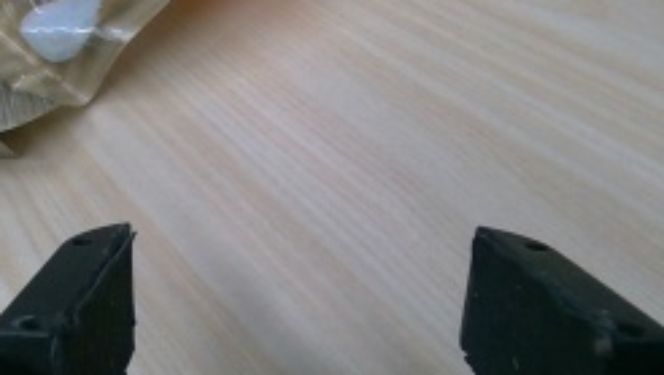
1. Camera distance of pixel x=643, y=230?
I'd estimate 6 inches.
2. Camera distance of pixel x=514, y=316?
I'd estimate 3 inches.
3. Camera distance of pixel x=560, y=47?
I'd estimate 7 inches.
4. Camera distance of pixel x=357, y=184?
I'd estimate 6 inches.
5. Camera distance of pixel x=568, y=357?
I'd estimate 3 inches.
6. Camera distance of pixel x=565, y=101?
I'd estimate 6 inches.
